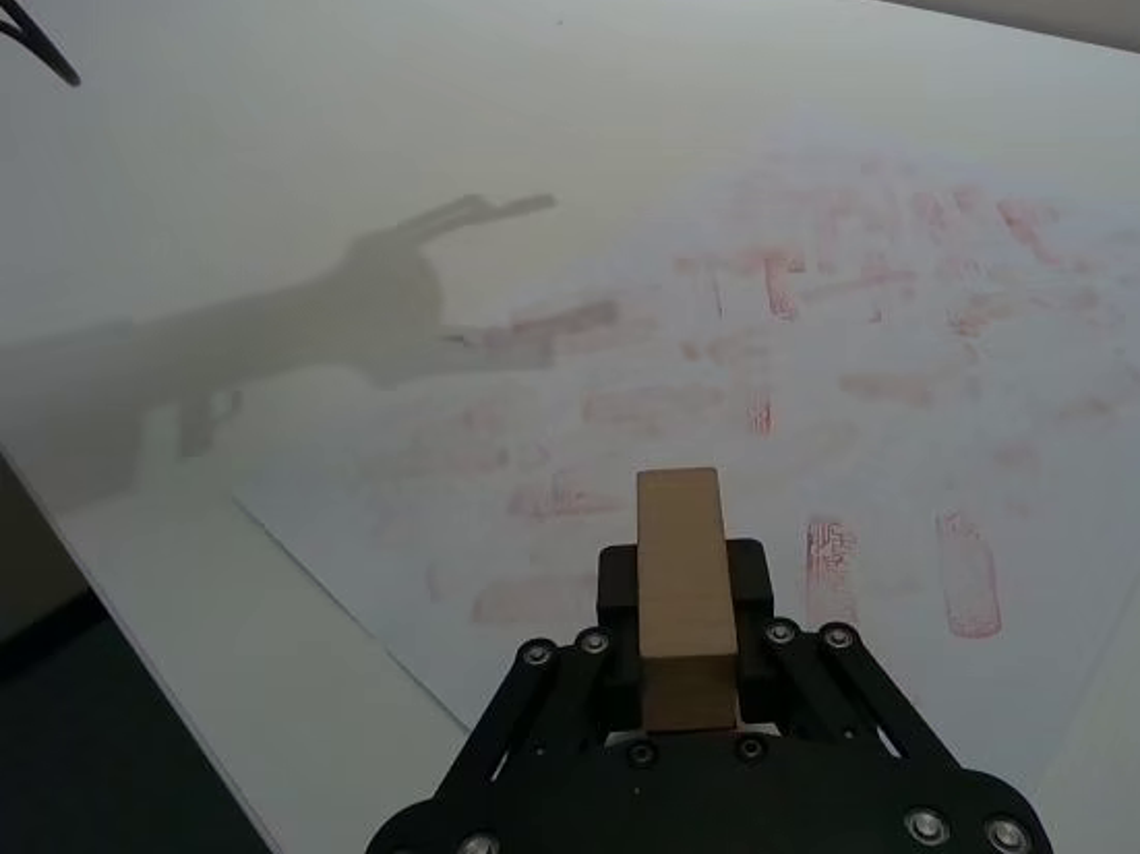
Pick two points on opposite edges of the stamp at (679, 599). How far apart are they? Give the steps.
True size ≈ 1.7 cm
Edges: (638, 601), (734, 597)
Size in the image = √((734 - 638)² + (601 - 597)²) = 96 px
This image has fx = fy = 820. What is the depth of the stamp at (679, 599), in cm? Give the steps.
Depth = focal length × true size / size in the image = 820 × 1.7 / 96 = 14.5 cm
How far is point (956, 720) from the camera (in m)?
0.172
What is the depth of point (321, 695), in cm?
18.0
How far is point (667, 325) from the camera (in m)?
0.274
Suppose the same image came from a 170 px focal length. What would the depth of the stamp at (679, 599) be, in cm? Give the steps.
Depth = focal length × true size / size in the image = 170 × 1.7 / 96 = 3.0 cm
